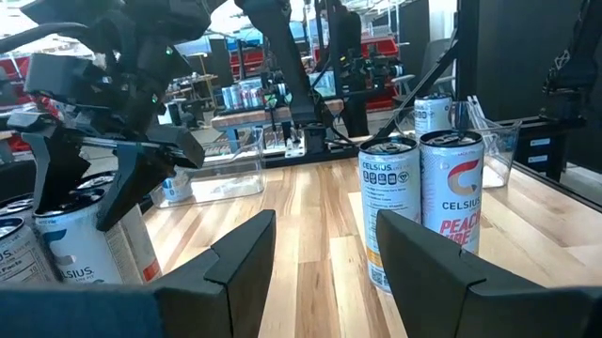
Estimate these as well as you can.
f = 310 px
If a crop box centered on the white can near <92, 257> were slid until it was centered on the soda can near <431, 106>, would it slide right or left? right
Would a robot be mistaken if it reported that the white can near <92, 257> appears left of the soda can near <431, 106> in the camera image? no
If the items were listed from top to bottom as they appear in the image, would the soda can near <431, 106> come before the white can near <92, 257>? yes
Using a heat-style depth colormap where near is light and far is dark, would the soda can near <431, 106> or the white can near <92, 257> be the darker patch? Answer the white can near <92, 257> or the soda can near <431, 106>. the soda can
In a nearest-first ordering of the soda can near <431, 106> and the white can near <92, 257> by distance from the camera, would placing the white can near <92, 257> first be correct or wrong? correct
